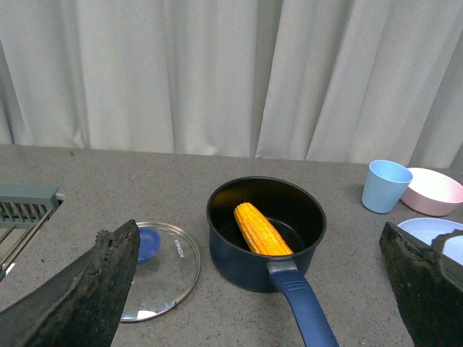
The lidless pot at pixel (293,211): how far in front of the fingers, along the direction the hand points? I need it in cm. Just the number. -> 30.8
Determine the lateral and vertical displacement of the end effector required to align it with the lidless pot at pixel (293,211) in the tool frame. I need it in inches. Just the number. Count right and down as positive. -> [3.7, 8.7]
